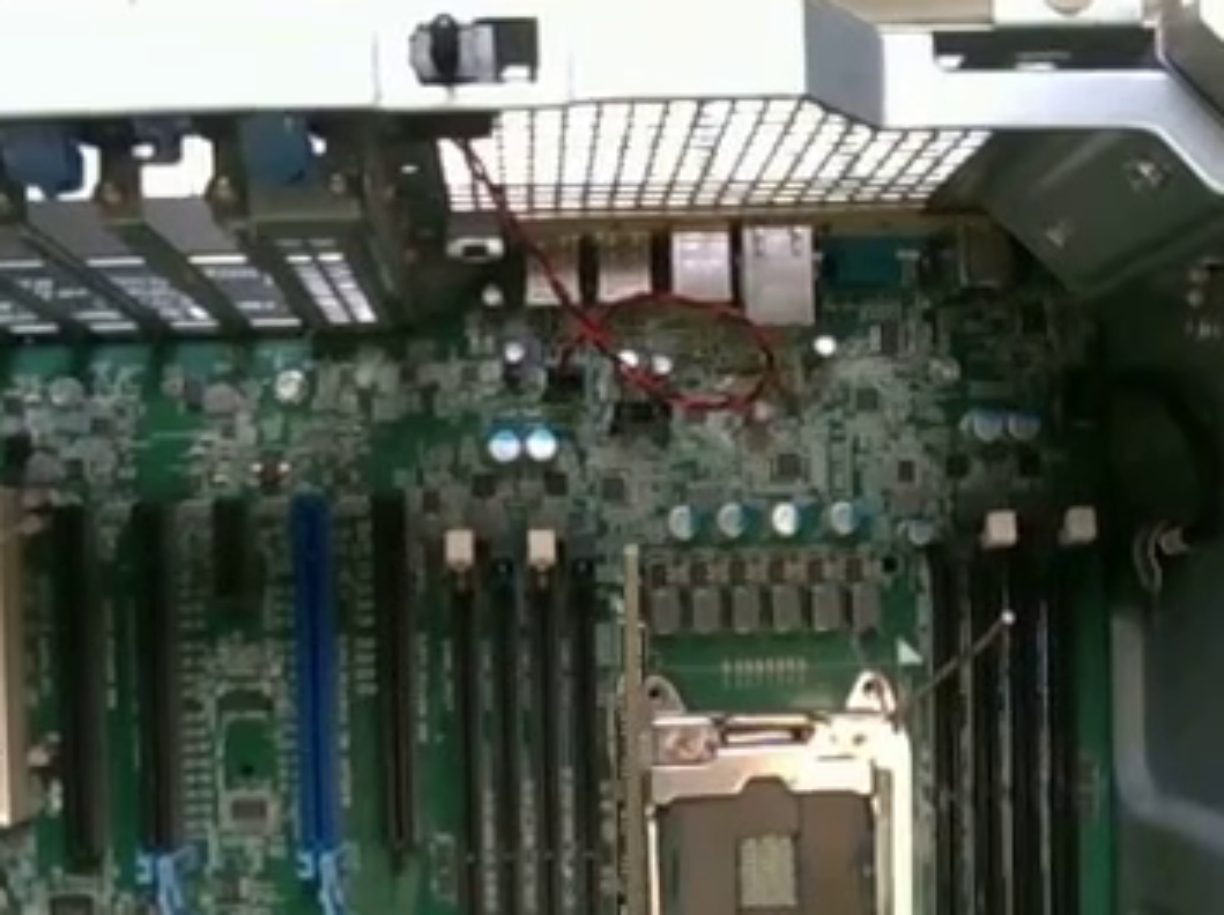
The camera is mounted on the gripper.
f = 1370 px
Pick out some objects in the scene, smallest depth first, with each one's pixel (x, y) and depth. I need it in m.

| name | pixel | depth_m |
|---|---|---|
| black memory slot | [78, 667] | 0.353 |
| black memory slot | [390, 518] | 0.354 |
| black memory slot | [157, 684] | 0.355 |

